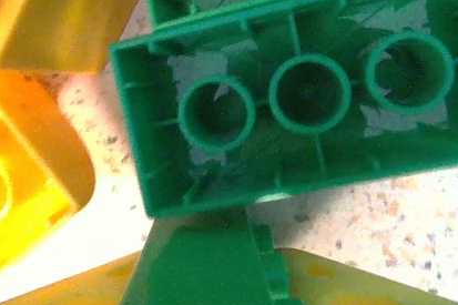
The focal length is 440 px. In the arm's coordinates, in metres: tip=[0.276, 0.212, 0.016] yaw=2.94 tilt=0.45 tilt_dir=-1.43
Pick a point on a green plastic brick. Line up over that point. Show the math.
Green plastic brick: pixel (201, 277)
Where the gripper would land: (224, 259)
Error right in the picture ≈ 0.002 m
Error up in the picture ≈ 0.013 m, ignoring height (the point only appears below the landing spot because of the viewpoint)
Picture right, in the arm's axes = (cos(yaw), sin(yaw)) = (cos(2.94), sin(2.94)) = (-0.980, 0.200)
Picture up, in the arm's axes = (-sin(yaw), cos(yaw)) = (-0.200, -0.980)
Move = error right × picture right + error up × picture up = 0.002 × (-0.980, 0.200) + 0.013 × (-0.200, -0.980) = (-0.005, -0.012) m
New position = tip + move = (0.276, 0.212) + (-0.005, -0.012) = (0.271, 0.200) m
Distance to move = √((-0.005)² + (-0.012)²) = 0.013 m
Already lined up (within 0.02 m)? 0.013 < 0.02, so yes
